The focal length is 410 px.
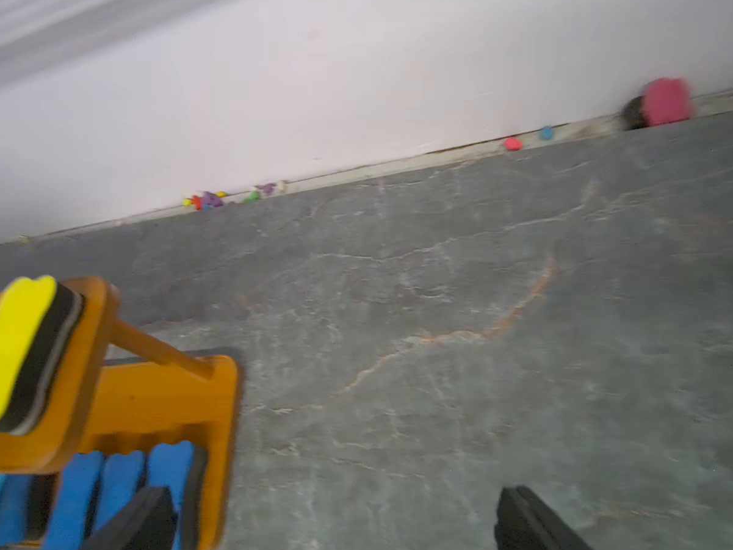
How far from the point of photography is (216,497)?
0.933 ft

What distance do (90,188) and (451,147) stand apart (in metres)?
0.392

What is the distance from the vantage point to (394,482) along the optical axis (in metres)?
0.270

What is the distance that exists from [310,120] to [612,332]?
272 millimetres

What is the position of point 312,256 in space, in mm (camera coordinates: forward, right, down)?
(371, -50, -16)

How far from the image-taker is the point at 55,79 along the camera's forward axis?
0.329m

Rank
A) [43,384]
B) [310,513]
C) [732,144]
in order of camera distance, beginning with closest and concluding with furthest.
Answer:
[43,384], [310,513], [732,144]

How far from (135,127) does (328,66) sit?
0.634 ft

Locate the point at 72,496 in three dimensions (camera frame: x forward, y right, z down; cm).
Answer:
(29.7, -22.9, 16.0)

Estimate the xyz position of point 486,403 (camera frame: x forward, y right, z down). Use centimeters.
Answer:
(27.9, 7.8, 7.9)

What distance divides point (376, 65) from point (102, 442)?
0.370m

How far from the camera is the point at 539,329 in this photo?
0.294 meters

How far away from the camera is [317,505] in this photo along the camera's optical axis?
0.275 m

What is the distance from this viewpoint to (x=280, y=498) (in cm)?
28.3

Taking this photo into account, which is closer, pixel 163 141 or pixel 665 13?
pixel 665 13

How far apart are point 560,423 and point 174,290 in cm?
34.6

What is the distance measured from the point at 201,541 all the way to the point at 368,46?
0.350 metres

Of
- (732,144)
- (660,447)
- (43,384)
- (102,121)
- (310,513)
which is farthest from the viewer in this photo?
(102,121)

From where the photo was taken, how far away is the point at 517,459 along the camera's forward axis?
26.0 centimetres

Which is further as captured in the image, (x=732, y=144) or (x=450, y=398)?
(x=732, y=144)

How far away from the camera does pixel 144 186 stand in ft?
1.409

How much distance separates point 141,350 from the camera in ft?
0.882

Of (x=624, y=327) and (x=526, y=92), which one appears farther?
(x=526, y=92)
